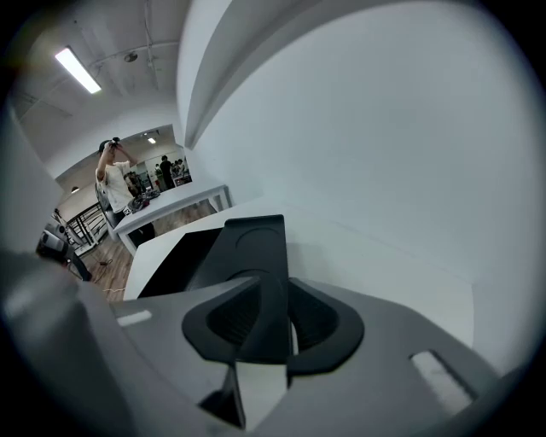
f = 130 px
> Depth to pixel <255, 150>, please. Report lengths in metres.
0.539 metres
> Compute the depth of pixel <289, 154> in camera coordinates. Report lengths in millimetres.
396 millimetres
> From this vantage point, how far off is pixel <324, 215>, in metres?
0.375 metres
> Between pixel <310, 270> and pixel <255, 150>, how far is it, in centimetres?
52.6 centimetres
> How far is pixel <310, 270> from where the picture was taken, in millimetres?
232 millimetres
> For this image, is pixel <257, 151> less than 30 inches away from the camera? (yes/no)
Yes
